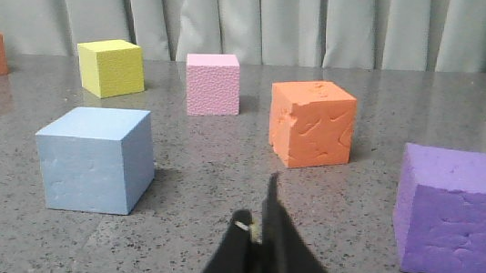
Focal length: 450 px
Would moving the gripper 20 cm in its pointing direction leave it still before the purple cube at [460, 209]? No
I need to line up with the purple cube at [460, 209]. How far sideways? Tell me briefly. Approximately 11.1 cm to the right.
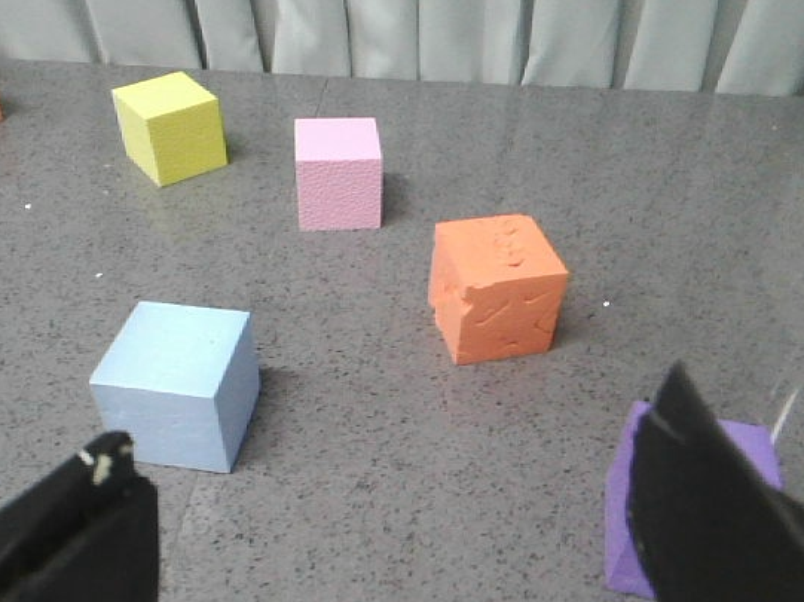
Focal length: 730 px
Would moving the gripper 8.8 cm in its pointing direction leave it still before the purple cube at [621, 565]? Yes
I need to line up with the purple cube at [621, 565]. How far sideways? Tell me briefly. Approximately 10.2 cm to the right.
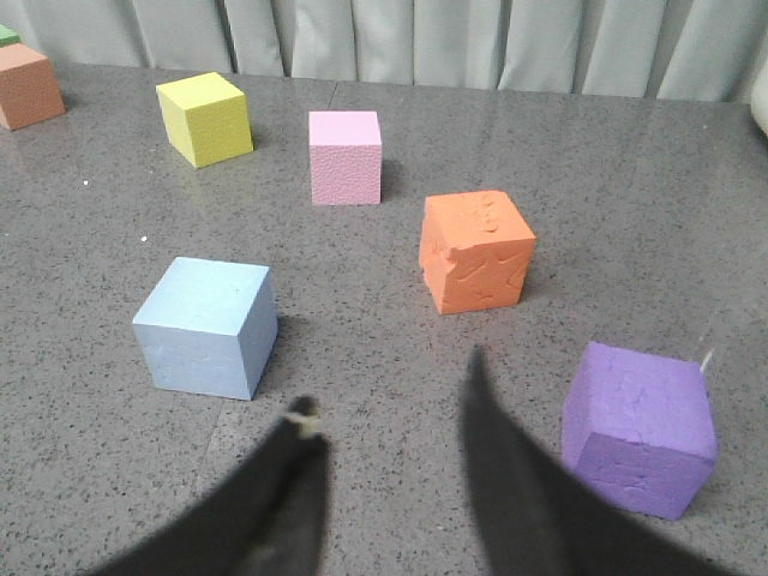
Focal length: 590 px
Would moving the gripper 30 cm in its pointing direction leave it still before the purple cube at [639, 431]? No
I need to line up with the purple cube at [639, 431]. How far sideways? Tell me briefly. Approximately 11.8 cm to the right.
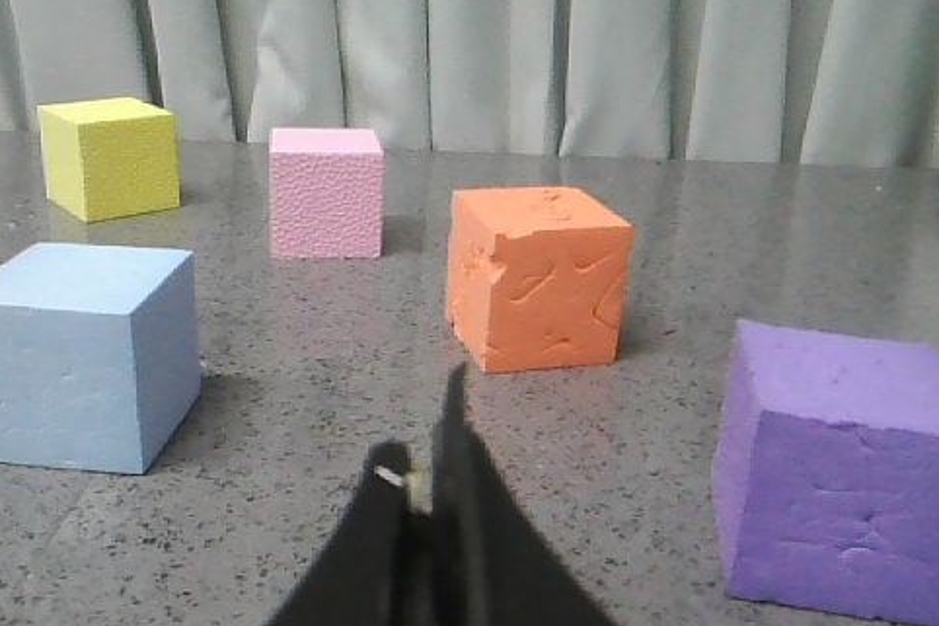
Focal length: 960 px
Would moving the gripper 5.6 cm in its pointing direction leave it still before the purple cube at [856, 441]? Yes
I need to line up with the purple cube at [856, 441]. How far sideways? Tell me briefly. Approximately 11.0 cm to the right.
